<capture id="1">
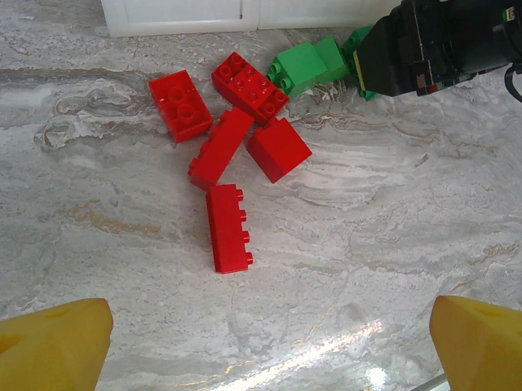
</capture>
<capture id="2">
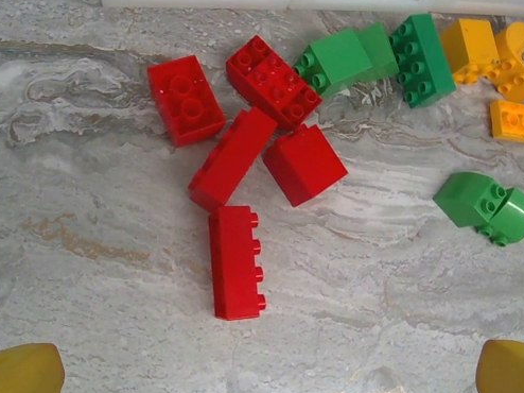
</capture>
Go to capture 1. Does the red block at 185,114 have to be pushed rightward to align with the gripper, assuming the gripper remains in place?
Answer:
Yes.
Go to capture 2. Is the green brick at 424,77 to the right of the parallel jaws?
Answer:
Yes.
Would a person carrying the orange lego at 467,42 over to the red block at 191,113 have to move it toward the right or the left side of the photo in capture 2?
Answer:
left
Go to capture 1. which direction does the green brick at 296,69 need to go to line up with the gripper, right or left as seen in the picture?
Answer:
left
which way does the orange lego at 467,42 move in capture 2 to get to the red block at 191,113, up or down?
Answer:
down
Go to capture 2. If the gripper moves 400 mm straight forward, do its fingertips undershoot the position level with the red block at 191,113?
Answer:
No.
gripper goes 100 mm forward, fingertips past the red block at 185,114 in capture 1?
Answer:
No.
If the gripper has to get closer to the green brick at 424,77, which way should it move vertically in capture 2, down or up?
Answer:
up
